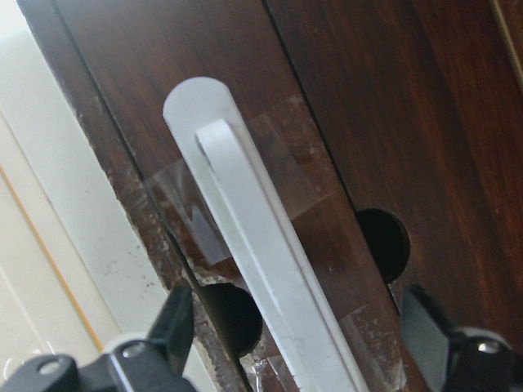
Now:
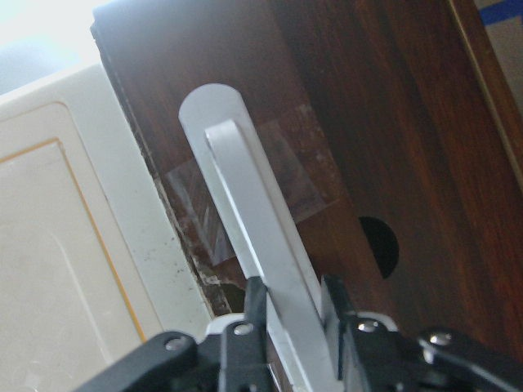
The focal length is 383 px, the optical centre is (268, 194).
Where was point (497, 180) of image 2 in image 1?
[522, 160]
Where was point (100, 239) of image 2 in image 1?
[46, 252]
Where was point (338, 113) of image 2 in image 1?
[337, 83]
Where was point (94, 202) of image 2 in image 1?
[34, 206]
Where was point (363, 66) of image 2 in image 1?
[366, 23]
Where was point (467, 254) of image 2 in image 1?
[488, 246]
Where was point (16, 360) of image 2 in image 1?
out of view
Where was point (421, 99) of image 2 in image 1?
[436, 63]
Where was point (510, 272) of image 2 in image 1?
out of view
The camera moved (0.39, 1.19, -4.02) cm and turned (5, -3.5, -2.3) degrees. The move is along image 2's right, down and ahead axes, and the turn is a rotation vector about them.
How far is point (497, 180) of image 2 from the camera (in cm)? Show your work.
Match in image 1: (522, 160)
Lens distortion: small
With the camera's turn undone = (522, 160) rotated by (-5, 3.5, 2.3) degrees = (557, 204)
Parallax in x = 557 − 497 = 60 px
Pixels from centre = 557 − 268 = 289 px
Depth = (focal length × move right − pixels from centre × move ahead) / parallax = (383 × 0.39 − 289 × (-4.02)) / 60 = (149.37 − (-1161.78)) / 60 = 1311.15 / 60 = 21.9 cm
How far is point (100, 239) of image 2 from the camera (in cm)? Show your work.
Match in image 1: (46, 252)
Lens distortion: small
With the camera's turn undone = (46, 252) rotated by (-5, 3.5, 2.3) degrees = (70, 276)
Parallax in y = 276 − 239 = 37 px
Pixels from centre = 276 − 194 = 82 px
Depth = (focal length × move down − pixels from centre × move ahead) / parallax = (383 × 1.19 − 82 × (-4.02)) / 37 = (455.77 − (-329.64)) / 37 = 785.41 / 37 = 21.2 cm
